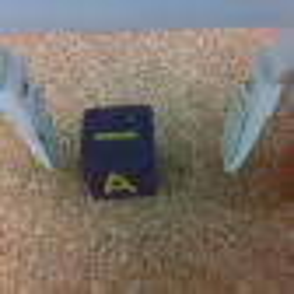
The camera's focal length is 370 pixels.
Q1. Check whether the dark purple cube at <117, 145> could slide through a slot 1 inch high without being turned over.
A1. No

